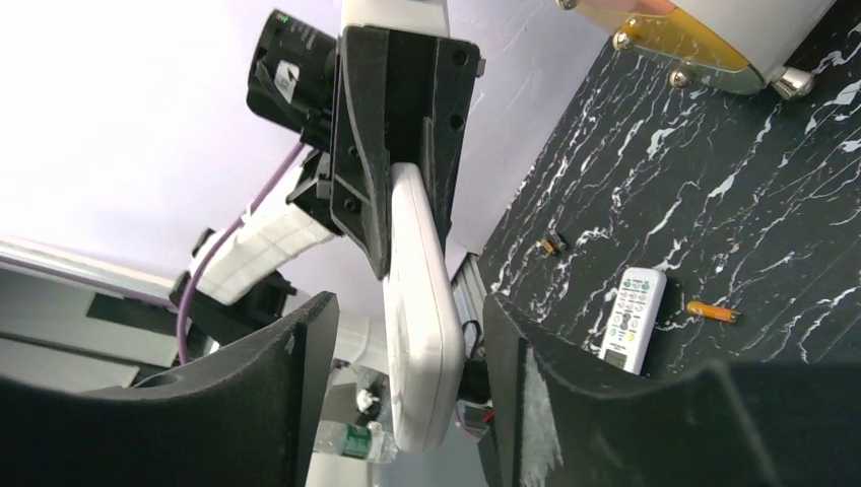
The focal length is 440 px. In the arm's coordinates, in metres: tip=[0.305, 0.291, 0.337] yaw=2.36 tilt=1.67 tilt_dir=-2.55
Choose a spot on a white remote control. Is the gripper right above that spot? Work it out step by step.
White remote control: pixel (625, 335)
Spot straight below the gripper: (408, 300)
Error right in the image ≈ -0.112 m (measured in the arm's xy plane; from this camera angle, the point appears right of the landing spot)
Error up in the image ≈ 0.189 m (measured in the arm's xy plane; from this camera angle, the point appears below the landing spot)
Image right, in the arm's axes = (cos(yaw), sin(yaw)) = (cos(2.36), sin(2.36)) = (-0.710, 0.704)
Image up, in the arm's axes = (-sin(yaw), cos(yaw)) = (-0.704, -0.710)
Move = error right * image right + error up * image up = -0.112 * (-0.710, 0.704) + 0.189 * (-0.704, -0.710) = (-0.054, -0.213) m
Goal = tip + move = (0.305, 0.291) + (-0.054, -0.213) = (0.251, 0.078) m
Distance to move = sqrt((-0.054)^2 + (-0.213)^2) = 0.220 m
Lined up (within 0.02 m)? 0.220 >= 0.02, so no
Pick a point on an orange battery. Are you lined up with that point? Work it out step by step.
Orange battery: pixel (698, 308)
Spot straight below the gripper: (408, 300)
Error right in the image ≈ -0.042 m (measured in the arm's xy plane; from this camera angle, the point appears right of the landing spot)
Error up in the image ≈ 0.168 m
Image right, in the arm's axes = (cos(yaw), sin(yaw)) = (cos(2.36), sin(2.36)) = (-0.710, 0.704)
Image up, in the arm's axes = (-sin(yaw), cos(yaw)) = (-0.704, -0.710)
Move = error right * image right + error up * image up = -0.042 * (-0.710, 0.704) + 0.168 * (-0.704, -0.710) = (-0.088, -0.149) m
Goal = tip + move = (0.305, 0.291) + (-0.088, -0.149) = (0.217, 0.142) m
Distance to move = sqrt((-0.088)^2 + (-0.149)^2) = 0.173 m
Lined up (within 0.02 m)? 0.173 >= 0.02, so no
